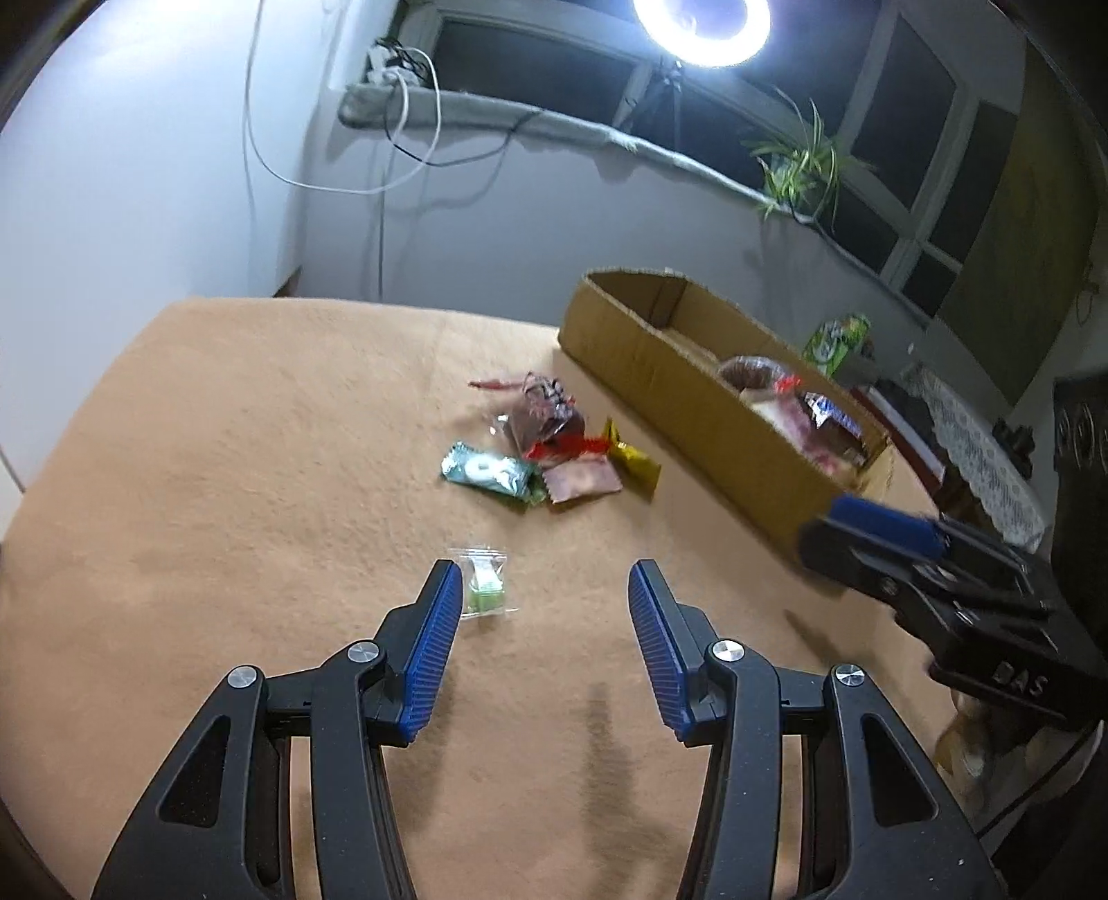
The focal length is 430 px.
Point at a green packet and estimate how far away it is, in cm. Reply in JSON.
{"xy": [510, 476], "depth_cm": 20.8}
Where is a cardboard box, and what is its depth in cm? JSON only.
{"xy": [651, 336], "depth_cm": 25.0}
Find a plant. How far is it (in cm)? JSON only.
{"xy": [802, 173], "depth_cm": 54.4}
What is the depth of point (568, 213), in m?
0.63
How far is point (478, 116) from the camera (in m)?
0.48
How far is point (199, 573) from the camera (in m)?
0.13
